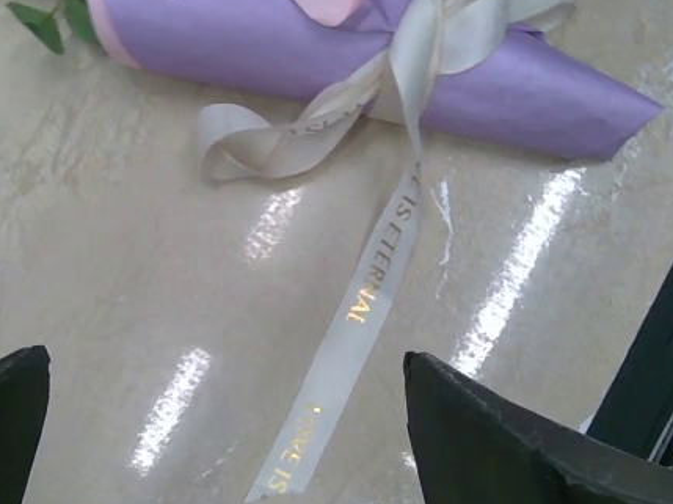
Question: how far sideways is the cream ribbon from the tool tip
Answer: About 10 cm to the right, I think.

Question: how far sideways is the lilac paper cone from the tool tip
Answer: About 2 cm to the left, I think.

Question: tcp to the lilac paper cone along the approach axis, how far
Answer: 20 cm.

Question: if the hand moves 30 cm straight ahead, does it still fall short of the cream ribbon
Yes or no?
Answer: No.

